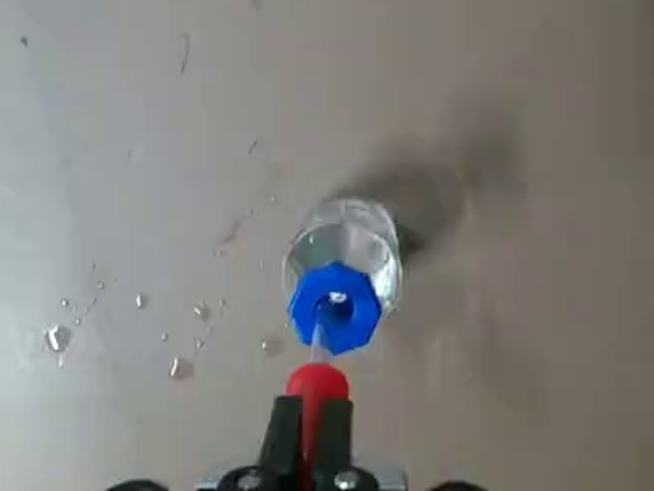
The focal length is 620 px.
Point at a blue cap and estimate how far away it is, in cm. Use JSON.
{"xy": [335, 297], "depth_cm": 24.5}
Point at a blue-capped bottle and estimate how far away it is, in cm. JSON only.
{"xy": [342, 263], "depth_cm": 24.5}
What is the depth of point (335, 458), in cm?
11.8
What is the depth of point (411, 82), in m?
0.324
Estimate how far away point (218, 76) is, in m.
0.325
